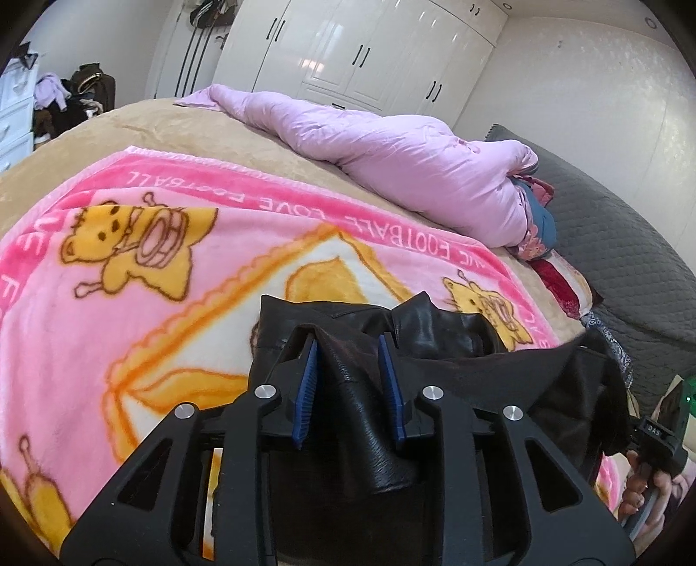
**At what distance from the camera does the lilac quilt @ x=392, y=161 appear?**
68.6 centimeters.

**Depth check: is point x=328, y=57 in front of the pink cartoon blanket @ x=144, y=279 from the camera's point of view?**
No.

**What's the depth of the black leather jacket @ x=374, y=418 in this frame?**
8.4 centimeters.

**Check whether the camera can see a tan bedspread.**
Yes.

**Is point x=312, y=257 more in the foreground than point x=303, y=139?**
Yes.

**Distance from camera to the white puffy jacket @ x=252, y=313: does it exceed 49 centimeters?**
Not visible.

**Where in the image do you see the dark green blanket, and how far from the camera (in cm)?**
Not in this picture.

